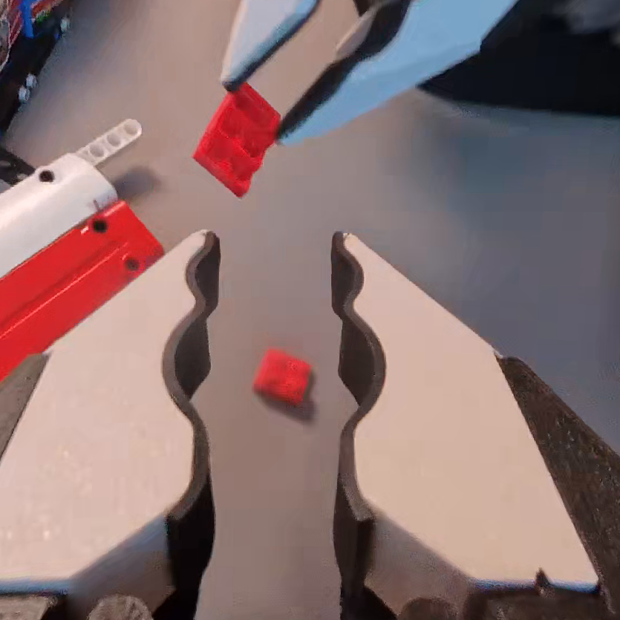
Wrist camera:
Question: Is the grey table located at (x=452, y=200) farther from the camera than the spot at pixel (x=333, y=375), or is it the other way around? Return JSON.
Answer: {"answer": "grey table located at (x=452, y=200)"}

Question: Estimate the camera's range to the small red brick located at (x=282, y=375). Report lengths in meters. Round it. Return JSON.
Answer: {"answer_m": 0.20}

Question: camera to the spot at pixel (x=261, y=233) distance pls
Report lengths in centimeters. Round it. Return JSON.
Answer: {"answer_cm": 23}

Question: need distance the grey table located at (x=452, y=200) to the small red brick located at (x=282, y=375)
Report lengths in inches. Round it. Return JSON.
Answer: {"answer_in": 5}

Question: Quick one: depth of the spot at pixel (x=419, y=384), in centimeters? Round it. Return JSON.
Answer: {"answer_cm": 9}

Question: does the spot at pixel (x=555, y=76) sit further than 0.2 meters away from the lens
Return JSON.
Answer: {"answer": true}

